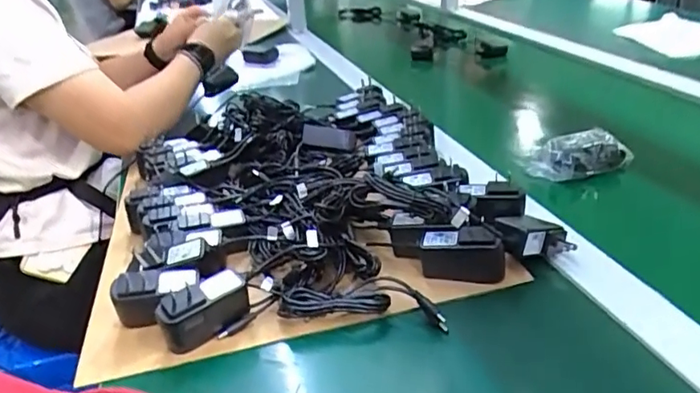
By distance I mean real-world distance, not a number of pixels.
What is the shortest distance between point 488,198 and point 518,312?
5.25 inches

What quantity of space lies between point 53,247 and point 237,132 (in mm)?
323

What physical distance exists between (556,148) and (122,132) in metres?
0.53

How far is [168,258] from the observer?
48.5 centimetres

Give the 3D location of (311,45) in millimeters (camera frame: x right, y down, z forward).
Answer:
(-96, -380, 1401)

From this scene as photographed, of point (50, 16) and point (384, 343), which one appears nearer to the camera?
point (384, 343)

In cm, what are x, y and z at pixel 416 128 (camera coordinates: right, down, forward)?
(8.1, -8.3, 68.4)

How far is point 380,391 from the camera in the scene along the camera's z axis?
41.9 centimetres

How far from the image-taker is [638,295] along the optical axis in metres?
0.48

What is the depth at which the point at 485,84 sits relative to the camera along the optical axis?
4.069 ft

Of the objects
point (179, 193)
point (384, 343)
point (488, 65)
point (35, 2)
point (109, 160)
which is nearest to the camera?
point (384, 343)

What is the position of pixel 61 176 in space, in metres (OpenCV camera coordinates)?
(-0.416, -0.028, 0.805)

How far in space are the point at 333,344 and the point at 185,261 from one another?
5.80 inches

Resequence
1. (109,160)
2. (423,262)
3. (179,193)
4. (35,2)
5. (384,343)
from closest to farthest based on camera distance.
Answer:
(384,343)
(423,262)
(179,193)
(35,2)
(109,160)

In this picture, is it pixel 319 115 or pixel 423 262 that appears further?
pixel 319 115

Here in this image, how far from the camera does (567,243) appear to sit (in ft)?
1.64

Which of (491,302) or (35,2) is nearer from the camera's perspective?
(491,302)

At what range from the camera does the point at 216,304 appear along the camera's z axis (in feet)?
1.46

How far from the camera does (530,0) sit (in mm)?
1470

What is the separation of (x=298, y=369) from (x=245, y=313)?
65mm

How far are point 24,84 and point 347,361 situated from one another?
553 mm

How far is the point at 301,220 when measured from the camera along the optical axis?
52.4 cm

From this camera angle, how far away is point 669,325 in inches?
18.20
